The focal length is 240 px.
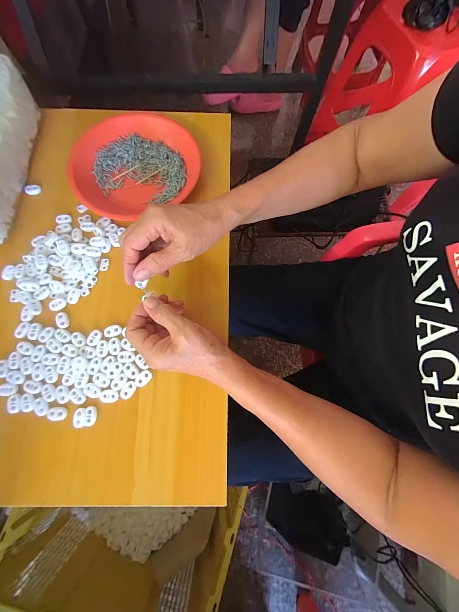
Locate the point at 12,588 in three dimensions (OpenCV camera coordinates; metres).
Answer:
(-0.453, 0.590, 0.491)

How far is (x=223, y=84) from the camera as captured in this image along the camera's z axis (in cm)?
52.3

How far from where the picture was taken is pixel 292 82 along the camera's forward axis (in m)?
0.52

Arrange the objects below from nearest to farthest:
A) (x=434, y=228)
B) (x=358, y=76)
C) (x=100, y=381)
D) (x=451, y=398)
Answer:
(x=451, y=398) → (x=434, y=228) → (x=100, y=381) → (x=358, y=76)

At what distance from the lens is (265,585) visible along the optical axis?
67.3 centimetres

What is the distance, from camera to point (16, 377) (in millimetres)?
299

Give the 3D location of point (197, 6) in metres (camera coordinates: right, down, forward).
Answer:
(-0.155, -1.431, 1.127)

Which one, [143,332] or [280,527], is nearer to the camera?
[143,332]

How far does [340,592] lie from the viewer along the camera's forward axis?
66.1cm

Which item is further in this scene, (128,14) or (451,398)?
(128,14)

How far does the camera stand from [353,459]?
0.776 ft

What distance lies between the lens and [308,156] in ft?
0.97

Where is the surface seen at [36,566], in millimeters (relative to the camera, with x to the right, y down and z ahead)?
(-441, 595, 539)

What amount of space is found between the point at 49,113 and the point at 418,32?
0.86 m

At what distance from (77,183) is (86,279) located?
0.15 metres

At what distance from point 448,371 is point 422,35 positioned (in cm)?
87.9

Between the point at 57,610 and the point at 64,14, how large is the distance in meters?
1.82

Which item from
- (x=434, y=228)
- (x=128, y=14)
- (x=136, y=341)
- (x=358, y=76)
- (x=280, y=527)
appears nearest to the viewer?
(x=434, y=228)

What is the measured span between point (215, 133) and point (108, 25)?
1.33 metres

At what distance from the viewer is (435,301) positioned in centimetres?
19.4

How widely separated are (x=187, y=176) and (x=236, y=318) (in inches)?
9.58

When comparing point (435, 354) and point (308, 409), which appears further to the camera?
point (308, 409)

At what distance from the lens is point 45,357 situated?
0.31m
